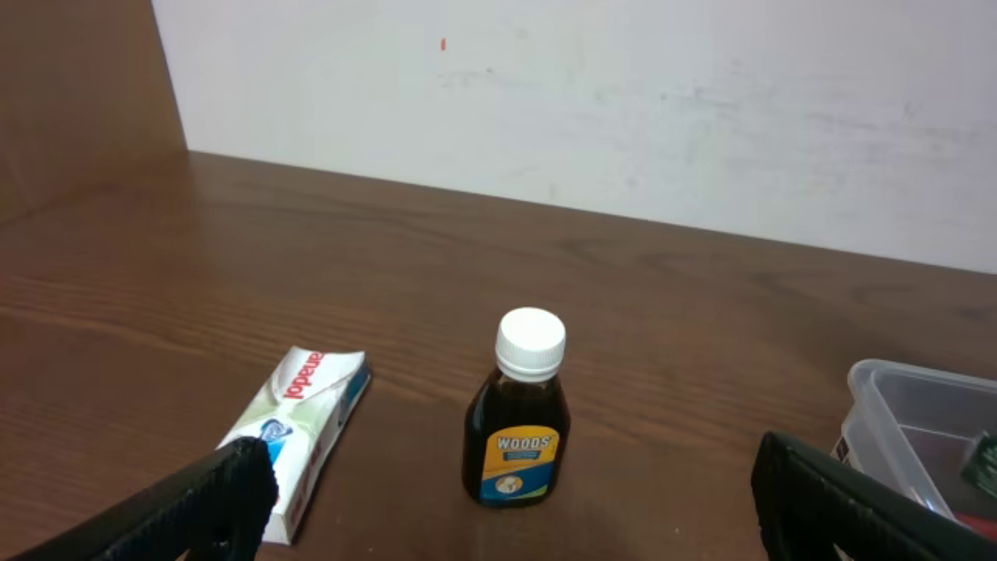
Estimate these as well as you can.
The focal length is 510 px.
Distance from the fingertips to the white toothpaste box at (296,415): 8 inches.
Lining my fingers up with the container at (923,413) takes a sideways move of 8 inches right.
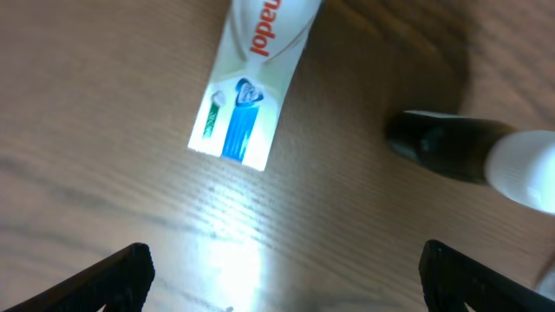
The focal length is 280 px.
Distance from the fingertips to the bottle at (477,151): 4 inches.
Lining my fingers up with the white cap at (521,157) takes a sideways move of 4 inches right.
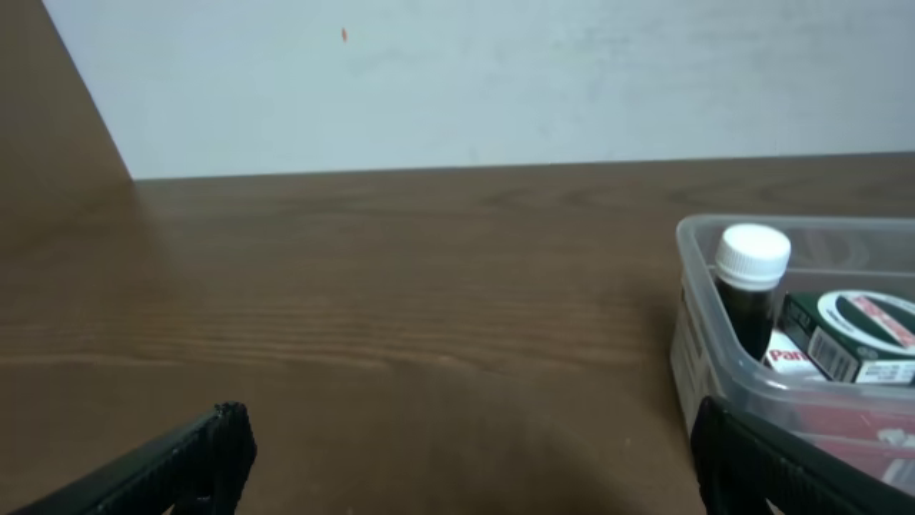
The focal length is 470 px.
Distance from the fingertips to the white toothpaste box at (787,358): 10 inches.
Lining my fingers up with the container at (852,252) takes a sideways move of 9 inches right.
